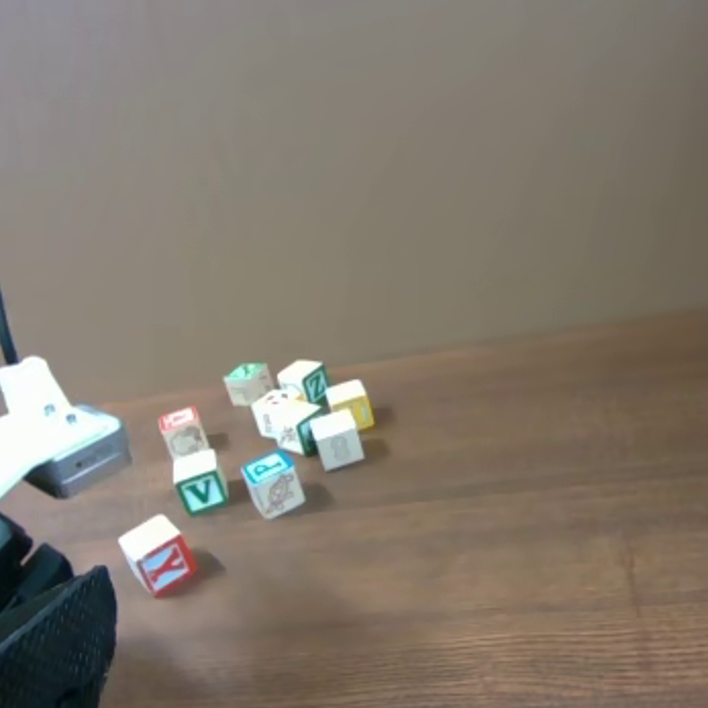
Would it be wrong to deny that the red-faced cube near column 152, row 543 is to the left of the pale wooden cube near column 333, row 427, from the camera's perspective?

yes

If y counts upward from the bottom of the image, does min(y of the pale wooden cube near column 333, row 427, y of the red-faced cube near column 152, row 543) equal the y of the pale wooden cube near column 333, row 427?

no

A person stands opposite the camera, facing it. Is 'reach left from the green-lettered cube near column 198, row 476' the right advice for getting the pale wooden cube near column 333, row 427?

yes

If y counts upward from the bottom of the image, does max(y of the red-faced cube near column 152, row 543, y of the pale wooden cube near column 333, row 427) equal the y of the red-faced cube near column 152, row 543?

no

